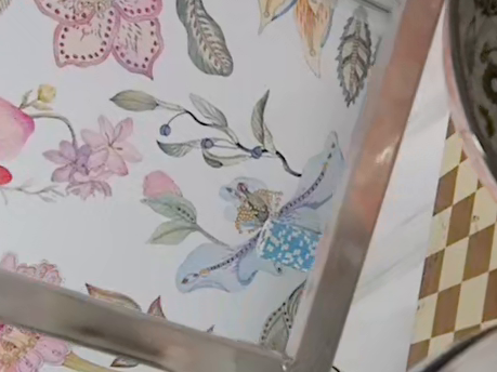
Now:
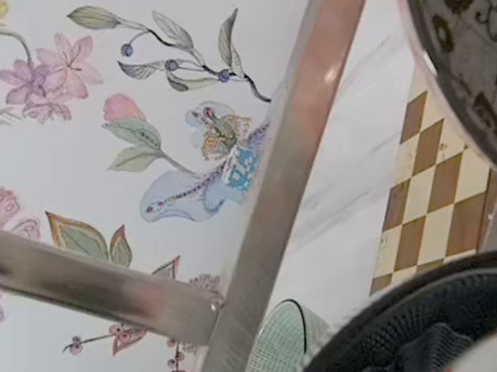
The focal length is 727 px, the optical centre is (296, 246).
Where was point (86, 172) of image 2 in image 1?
[124, 245]
